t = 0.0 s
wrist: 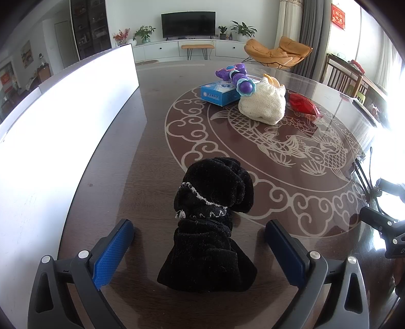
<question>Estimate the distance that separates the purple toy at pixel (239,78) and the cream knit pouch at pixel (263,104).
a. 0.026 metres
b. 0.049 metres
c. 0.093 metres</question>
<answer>b.</answer>
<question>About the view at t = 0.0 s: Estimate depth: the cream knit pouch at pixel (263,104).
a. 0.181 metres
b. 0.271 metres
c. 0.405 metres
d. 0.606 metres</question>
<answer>a.</answer>
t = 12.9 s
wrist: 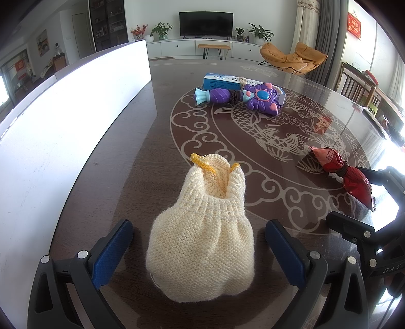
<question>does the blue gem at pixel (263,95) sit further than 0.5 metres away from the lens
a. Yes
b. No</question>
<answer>b.</answer>
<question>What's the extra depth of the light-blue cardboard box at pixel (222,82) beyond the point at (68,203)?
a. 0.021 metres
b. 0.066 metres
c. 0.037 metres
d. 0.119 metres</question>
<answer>d.</answer>
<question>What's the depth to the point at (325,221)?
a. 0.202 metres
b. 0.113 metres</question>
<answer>b.</answer>
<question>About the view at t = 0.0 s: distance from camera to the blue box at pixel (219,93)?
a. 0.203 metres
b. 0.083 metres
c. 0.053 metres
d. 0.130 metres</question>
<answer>a.</answer>
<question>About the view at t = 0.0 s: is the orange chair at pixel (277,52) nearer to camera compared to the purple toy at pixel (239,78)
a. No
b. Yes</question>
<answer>a.</answer>
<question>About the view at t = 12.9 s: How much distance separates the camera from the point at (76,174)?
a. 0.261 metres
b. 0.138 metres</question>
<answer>b.</answer>
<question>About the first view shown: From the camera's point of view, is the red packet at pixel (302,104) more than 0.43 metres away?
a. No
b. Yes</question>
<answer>a.</answer>
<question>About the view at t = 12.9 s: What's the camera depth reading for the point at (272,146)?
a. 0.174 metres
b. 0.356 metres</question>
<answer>a.</answer>
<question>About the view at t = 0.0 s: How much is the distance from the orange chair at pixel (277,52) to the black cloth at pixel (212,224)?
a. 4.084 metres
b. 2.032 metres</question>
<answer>b.</answer>
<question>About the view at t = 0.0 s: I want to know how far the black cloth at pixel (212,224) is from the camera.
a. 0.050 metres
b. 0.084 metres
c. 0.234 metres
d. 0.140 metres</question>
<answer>b.</answer>
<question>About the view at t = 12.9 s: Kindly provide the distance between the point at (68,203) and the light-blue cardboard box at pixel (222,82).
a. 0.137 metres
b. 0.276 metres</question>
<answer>b.</answer>
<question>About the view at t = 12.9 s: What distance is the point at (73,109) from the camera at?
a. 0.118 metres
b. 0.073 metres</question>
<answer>a.</answer>
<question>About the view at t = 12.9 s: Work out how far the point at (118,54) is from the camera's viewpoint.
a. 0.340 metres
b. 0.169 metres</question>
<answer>b.</answer>
